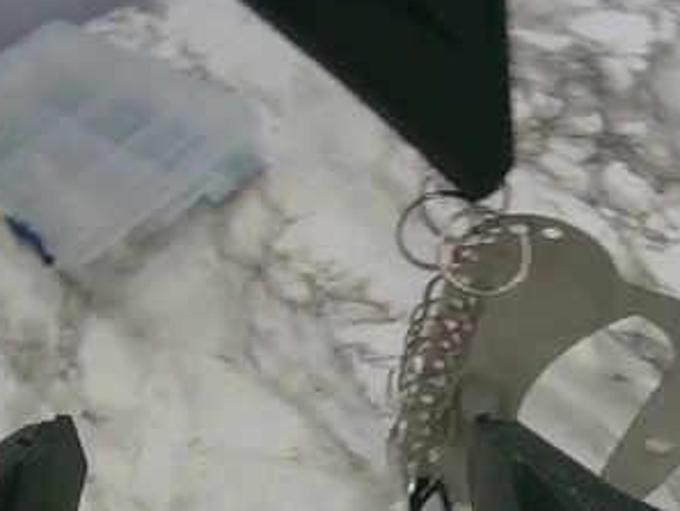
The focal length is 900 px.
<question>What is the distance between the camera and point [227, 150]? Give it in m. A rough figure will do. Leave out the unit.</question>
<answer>0.49</answer>
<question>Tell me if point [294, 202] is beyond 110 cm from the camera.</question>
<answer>No.</answer>
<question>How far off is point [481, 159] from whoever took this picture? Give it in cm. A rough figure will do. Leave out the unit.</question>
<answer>22</answer>
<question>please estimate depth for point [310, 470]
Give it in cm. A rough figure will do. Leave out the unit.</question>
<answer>38</answer>
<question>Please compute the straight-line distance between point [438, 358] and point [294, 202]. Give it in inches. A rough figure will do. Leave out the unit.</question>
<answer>10</answer>
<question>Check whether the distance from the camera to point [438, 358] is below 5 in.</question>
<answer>No.</answer>
